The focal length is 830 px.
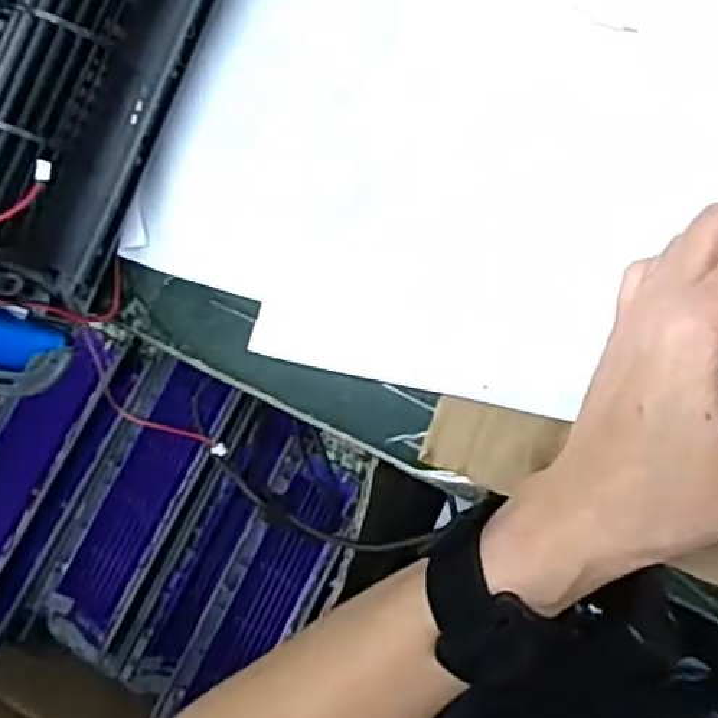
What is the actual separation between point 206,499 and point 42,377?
1.325 ft

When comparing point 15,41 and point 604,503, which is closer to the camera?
point 604,503

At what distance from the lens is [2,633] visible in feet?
2.48

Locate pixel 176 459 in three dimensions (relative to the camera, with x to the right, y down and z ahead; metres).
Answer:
(-0.136, 0.072, 0.715)

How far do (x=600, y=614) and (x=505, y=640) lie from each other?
0.142 feet

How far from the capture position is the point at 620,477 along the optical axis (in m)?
0.26

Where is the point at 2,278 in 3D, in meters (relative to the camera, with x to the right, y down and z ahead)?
(-0.134, -0.035, 0.350)

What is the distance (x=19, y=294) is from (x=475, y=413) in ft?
0.61

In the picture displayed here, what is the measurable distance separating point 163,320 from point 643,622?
0.733 feet

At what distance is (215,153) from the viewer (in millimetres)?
353

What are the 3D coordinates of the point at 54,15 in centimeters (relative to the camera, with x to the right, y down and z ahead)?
(-11.2, -13.1, 31.8)

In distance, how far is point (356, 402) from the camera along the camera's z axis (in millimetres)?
354

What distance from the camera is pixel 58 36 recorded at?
32.0cm

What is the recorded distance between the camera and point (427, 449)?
0.34 metres

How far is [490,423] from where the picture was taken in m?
0.33

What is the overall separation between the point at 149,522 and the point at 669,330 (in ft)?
1.83

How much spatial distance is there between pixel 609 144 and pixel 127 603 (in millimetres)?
564

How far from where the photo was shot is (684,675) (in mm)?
410

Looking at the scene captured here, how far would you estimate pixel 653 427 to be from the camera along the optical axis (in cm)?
25.2
